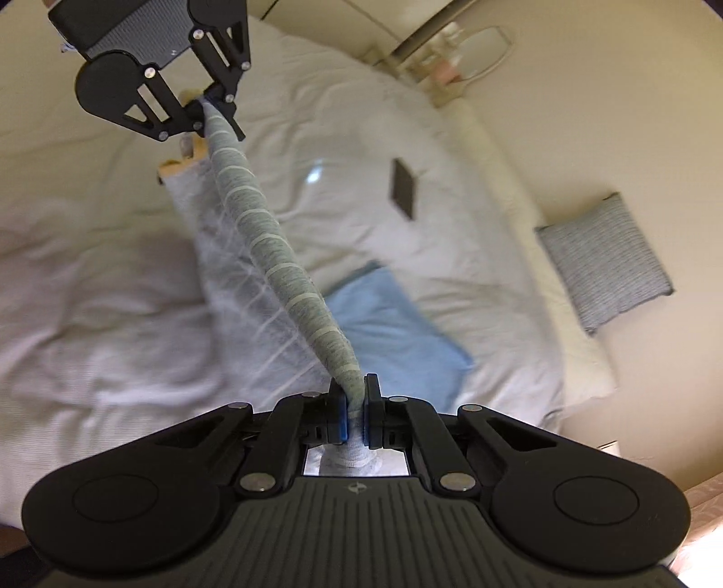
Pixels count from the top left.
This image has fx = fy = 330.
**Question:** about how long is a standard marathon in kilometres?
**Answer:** about 42.2 km

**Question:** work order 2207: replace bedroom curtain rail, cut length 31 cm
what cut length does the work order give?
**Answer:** 31 cm

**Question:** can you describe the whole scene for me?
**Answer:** a black gripper in the foreground and another at the upper left are both holding a light grey striped cloth over a bed. a blue piece of fabric and a small dark rectangle lie on the pale bedding. a grey cushion sits against a beige wall on the right.

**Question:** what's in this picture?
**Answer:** two black grippers are holding a piece of grey striped fabric stretched between them above a bed with pale covers.

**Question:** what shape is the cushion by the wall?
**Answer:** it's roughly square.

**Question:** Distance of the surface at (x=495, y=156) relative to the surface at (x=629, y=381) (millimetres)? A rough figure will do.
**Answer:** ~1036 mm

